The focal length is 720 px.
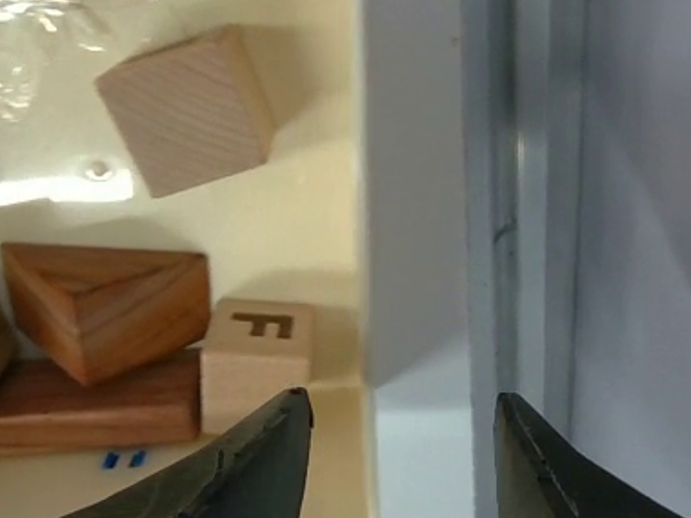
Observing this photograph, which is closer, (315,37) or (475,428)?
(315,37)

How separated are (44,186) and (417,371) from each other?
12.8 cm

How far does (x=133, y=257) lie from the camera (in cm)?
21.8

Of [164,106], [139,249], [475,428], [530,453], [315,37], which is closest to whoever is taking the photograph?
[530,453]

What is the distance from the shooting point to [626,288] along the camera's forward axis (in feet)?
0.67

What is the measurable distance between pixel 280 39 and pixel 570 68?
3.39 inches

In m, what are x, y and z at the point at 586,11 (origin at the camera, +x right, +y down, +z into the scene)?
(0.071, -0.073, 0.210)

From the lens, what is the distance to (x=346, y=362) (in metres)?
0.24

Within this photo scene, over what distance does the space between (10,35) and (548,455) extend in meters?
0.17

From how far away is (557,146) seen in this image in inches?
8.79

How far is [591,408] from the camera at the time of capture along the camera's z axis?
0.25 metres

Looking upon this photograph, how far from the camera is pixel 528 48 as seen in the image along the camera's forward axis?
20.9 centimetres

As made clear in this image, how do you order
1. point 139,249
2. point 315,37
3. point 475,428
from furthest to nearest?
point 475,428 > point 139,249 > point 315,37

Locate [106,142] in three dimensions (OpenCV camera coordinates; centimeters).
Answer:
(-6.6, -3.2, 21.0)

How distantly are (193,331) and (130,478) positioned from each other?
4.7 centimetres

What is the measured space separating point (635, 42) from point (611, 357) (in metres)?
0.10

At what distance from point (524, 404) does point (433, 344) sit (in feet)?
0.37

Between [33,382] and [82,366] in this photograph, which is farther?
[33,382]

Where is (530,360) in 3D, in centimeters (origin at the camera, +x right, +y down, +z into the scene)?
(6.7, 3.7, 25.2)

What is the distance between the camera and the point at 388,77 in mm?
202

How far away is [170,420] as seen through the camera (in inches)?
8.33

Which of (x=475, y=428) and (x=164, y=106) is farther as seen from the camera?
(x=475, y=428)

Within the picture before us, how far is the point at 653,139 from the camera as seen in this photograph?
0.578 ft
